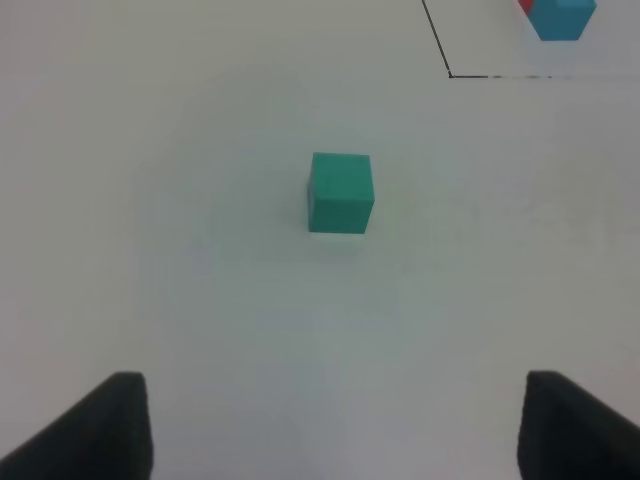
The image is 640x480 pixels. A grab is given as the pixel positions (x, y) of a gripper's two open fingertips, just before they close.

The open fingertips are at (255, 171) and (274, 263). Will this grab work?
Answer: No

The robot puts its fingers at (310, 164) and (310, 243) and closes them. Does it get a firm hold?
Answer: Yes

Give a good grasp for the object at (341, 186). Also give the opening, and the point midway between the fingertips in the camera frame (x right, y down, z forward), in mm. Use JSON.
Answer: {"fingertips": [[293, 201], [379, 205]], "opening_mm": 61, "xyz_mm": [8, -29, 428]}

